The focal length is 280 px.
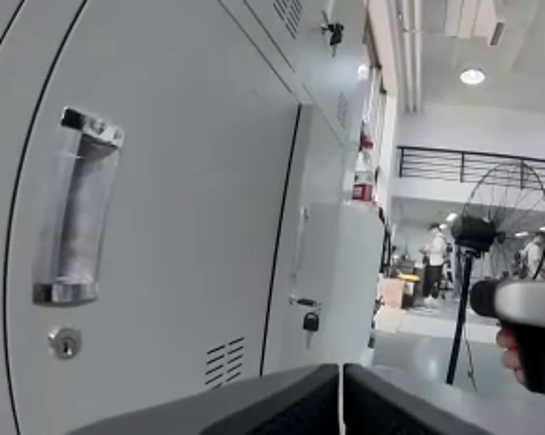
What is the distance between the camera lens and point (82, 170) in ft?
0.519

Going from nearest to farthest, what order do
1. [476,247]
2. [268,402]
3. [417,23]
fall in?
[268,402]
[476,247]
[417,23]

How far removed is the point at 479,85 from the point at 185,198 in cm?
644.8

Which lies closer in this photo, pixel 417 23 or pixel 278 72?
pixel 278 72

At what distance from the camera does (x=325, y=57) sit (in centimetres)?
46.9

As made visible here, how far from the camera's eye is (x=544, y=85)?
3.642m

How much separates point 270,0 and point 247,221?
26.2cm

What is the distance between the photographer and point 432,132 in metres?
5.275

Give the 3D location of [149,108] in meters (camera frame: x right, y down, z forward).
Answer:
(-0.087, -0.076, 0.194)

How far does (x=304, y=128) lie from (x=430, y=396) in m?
0.376

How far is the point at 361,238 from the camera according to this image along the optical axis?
806 millimetres

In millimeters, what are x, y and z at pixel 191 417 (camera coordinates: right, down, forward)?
(-25, 55, 70)

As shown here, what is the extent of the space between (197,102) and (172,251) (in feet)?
0.401

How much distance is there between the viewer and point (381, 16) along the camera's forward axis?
347.2 centimetres

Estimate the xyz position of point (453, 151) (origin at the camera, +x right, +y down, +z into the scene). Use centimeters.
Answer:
(362.8, -141.2, 499.9)

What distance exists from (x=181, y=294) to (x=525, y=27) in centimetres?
559.7

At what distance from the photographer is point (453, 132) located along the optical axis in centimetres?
504.9

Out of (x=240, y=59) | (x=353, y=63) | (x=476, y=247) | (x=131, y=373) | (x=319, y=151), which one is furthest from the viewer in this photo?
(x=476, y=247)

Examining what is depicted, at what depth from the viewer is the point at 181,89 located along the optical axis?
0.217 metres

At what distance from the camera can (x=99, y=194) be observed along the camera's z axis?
0.169m

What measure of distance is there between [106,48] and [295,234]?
0.969ft

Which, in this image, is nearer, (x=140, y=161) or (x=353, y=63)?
(x=140, y=161)

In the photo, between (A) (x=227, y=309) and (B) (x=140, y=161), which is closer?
(B) (x=140, y=161)
